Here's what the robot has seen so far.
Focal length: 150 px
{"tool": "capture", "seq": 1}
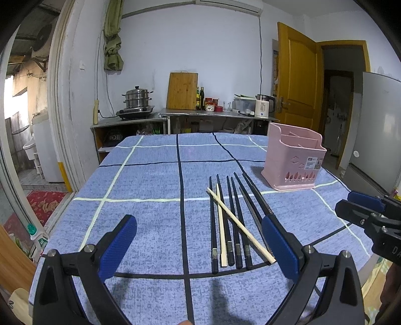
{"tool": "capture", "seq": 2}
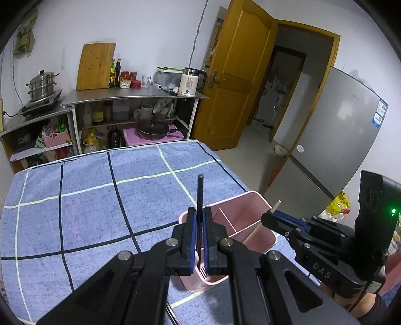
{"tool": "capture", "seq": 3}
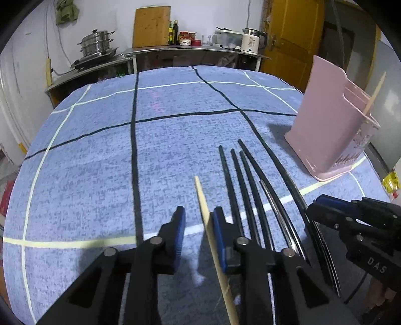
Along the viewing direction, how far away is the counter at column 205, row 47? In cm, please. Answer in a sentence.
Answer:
I'd estimate 92.8 cm.
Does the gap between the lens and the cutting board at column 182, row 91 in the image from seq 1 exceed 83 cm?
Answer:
yes
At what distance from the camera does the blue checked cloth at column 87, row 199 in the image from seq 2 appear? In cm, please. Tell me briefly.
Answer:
Looks like 29.7 cm.
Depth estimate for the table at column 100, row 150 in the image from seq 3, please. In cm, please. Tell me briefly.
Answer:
Approximately 16.5 cm.
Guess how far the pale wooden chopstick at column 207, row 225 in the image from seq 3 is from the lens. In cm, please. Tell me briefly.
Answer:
12.2 cm, roughly.
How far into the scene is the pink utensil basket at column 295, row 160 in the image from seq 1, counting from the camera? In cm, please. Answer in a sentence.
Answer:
That's 29.3 cm.
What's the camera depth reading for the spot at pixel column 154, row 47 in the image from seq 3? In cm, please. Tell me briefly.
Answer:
Roughly 89.4 cm.
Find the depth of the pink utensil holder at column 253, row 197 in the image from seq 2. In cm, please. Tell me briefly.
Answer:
Looks like 25.4 cm.
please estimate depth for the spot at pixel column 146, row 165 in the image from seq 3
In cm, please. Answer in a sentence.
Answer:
The camera is 15.6 cm from the spot at pixel column 146, row 165 in the image from seq 3.
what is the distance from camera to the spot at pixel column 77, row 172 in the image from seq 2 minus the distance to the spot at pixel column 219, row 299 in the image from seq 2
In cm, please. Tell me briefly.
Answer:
13.2 cm more distance.
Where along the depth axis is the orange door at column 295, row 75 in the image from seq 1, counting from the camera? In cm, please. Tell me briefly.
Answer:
123.7 cm, roughly.
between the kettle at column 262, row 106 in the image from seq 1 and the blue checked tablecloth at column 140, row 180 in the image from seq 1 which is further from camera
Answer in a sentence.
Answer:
I think the kettle.
